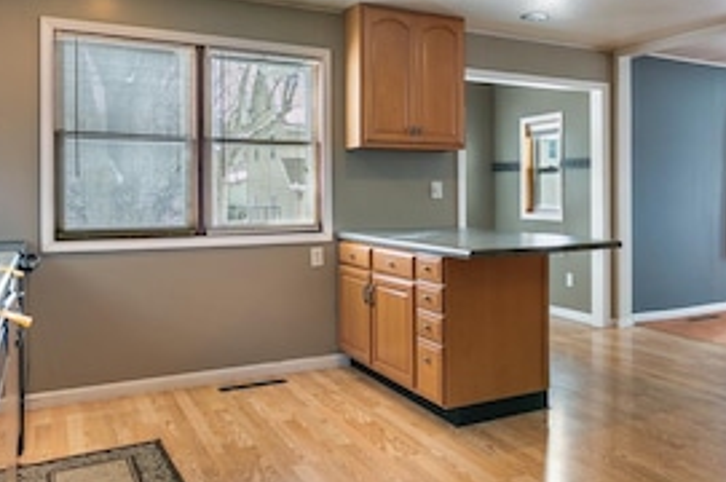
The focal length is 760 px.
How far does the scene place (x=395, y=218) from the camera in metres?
5.32

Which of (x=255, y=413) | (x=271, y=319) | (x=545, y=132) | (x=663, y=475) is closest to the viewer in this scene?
(x=663, y=475)

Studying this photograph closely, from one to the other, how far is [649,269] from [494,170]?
2166 millimetres

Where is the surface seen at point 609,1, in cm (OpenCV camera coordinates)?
(155, -151, 448)

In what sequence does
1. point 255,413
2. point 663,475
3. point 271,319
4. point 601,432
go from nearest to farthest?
point 663,475 → point 601,432 → point 255,413 → point 271,319

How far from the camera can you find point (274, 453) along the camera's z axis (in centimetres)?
364

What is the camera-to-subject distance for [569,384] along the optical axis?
4520mm

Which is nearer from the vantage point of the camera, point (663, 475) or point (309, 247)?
point (663, 475)

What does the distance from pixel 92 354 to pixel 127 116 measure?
52.5 inches

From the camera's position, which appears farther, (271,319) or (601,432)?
(271,319)

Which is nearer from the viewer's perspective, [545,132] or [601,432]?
[601,432]

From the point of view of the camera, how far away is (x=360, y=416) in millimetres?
4108

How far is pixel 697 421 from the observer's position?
3658 millimetres

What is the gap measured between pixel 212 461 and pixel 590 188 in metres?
3.90

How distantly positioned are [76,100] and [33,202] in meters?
0.60

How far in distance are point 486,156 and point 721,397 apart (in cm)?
434

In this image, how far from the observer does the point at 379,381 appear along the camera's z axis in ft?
15.5

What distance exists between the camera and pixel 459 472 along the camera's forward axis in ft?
10.7

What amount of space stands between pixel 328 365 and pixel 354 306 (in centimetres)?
49

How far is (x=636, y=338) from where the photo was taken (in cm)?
566

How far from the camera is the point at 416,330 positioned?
4.07 metres

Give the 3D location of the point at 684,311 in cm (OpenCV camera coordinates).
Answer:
(289, 65, 649)

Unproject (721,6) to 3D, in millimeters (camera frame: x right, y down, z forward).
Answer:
(2314, -1517, 4458)
